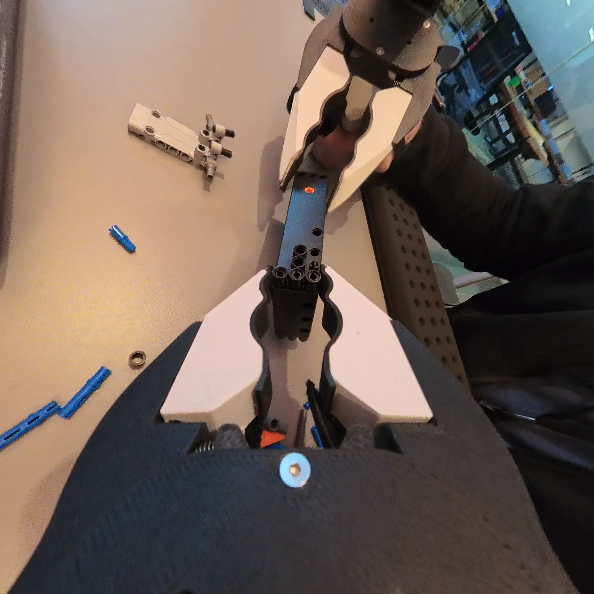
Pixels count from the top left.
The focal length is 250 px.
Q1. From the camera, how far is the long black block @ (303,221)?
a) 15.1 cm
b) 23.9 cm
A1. a)

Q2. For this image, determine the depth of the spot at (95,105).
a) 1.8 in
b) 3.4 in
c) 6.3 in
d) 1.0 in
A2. c)

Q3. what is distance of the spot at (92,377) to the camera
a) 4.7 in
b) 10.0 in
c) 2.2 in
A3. a)

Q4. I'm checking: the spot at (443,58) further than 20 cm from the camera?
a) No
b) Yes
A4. b)

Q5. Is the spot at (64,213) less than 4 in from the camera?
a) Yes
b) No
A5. b)

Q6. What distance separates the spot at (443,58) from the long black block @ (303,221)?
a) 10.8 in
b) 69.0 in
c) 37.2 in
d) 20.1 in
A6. d)

